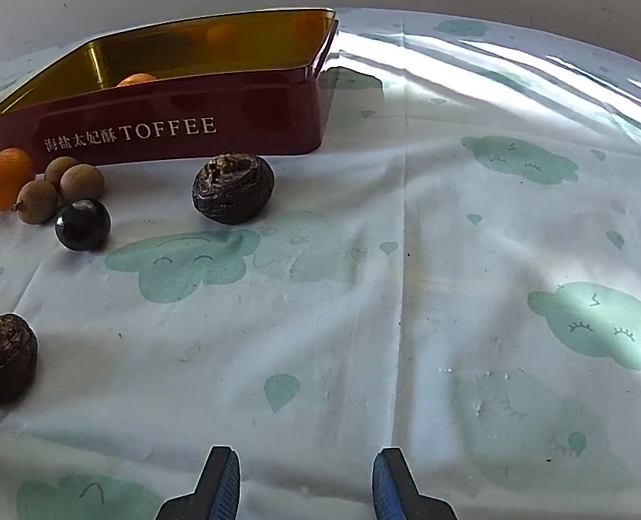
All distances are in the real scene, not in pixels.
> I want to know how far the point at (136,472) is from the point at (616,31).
81.3 cm
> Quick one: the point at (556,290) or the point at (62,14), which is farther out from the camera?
the point at (62,14)
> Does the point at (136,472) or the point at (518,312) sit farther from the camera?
the point at (518,312)
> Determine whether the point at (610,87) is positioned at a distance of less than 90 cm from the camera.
yes
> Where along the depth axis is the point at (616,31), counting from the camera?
55.2 cm
